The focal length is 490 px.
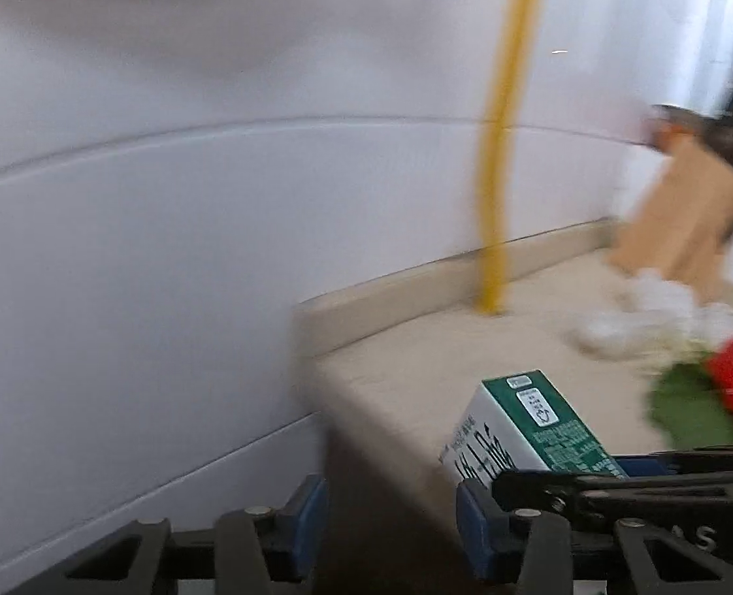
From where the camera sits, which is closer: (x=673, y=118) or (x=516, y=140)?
(x=516, y=140)

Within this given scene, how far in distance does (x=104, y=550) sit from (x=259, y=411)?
0.29 meters

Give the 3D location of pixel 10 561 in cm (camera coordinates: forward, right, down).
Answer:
(23.3, -25.5, 16.9)

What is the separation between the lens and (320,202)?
318 mm

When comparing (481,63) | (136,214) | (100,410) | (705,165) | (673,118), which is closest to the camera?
(136,214)

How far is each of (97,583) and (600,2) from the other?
0.60 metres

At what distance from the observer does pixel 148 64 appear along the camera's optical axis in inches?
7.89

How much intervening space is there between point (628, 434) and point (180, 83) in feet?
1.22

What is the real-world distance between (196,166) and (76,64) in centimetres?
9.1

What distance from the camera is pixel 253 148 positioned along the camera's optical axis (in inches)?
10.47

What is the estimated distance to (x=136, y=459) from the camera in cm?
29.4

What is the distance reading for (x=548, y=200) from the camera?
534mm

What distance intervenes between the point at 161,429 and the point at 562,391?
30.2 centimetres

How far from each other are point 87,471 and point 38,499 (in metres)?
0.04

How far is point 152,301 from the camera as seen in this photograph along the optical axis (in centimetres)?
26.2

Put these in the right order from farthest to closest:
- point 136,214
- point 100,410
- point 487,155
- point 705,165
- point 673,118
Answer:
1. point 673,118
2. point 705,165
3. point 487,155
4. point 100,410
5. point 136,214

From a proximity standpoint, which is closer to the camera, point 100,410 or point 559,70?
point 100,410

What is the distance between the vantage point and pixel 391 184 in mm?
356

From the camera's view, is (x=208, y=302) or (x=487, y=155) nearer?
(x=208, y=302)

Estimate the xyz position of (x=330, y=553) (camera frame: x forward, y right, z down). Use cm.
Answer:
(49.1, -4.4, 28.4)

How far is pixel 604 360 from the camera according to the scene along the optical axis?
40.4 centimetres

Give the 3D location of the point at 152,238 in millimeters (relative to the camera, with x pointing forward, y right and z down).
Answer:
(247, -116, -35)

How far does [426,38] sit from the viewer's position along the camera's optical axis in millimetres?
309
